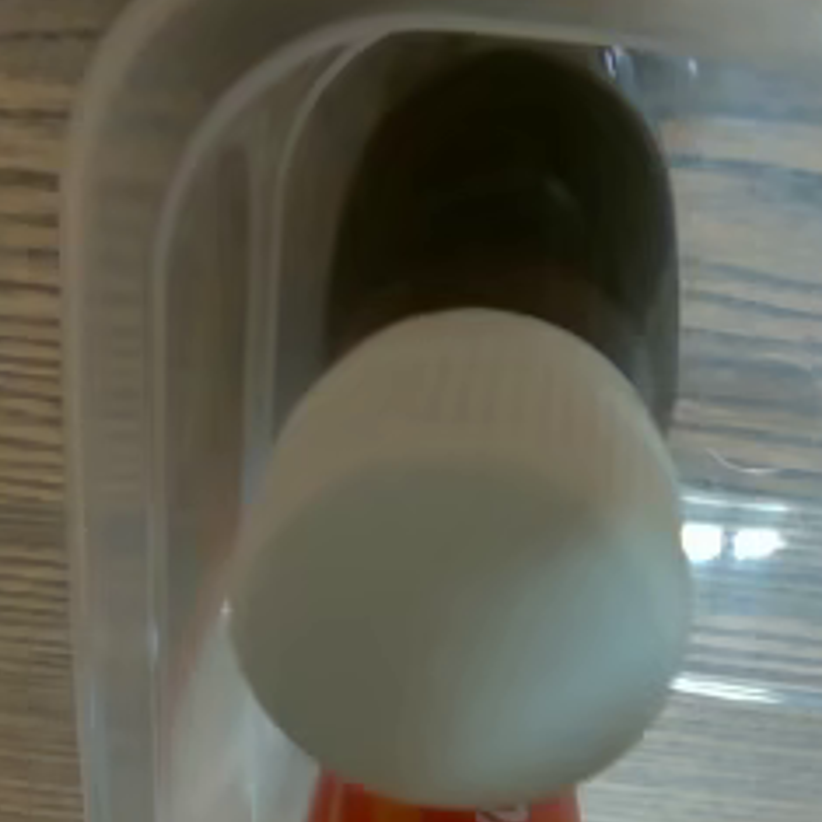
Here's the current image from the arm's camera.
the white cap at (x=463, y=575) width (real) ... 0.026 metres
